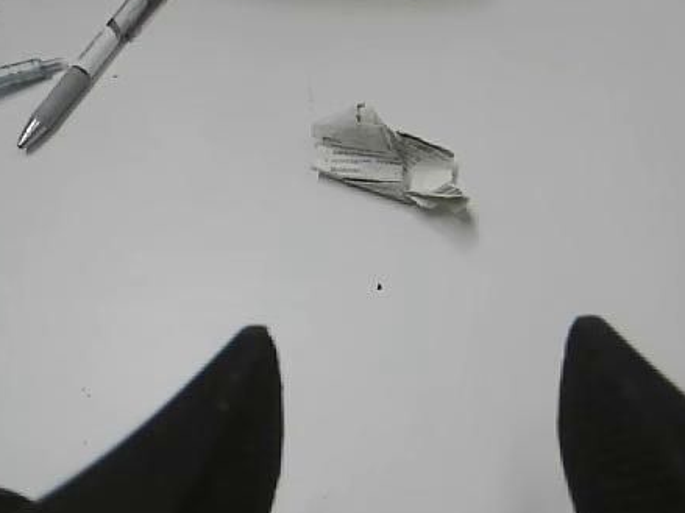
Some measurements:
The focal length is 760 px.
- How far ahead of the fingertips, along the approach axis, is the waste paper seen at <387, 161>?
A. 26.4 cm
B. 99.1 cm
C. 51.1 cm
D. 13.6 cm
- A
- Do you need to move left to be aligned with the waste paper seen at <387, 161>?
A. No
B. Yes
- B
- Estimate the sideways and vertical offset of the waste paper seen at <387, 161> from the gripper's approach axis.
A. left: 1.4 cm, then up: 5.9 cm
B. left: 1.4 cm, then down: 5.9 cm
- B
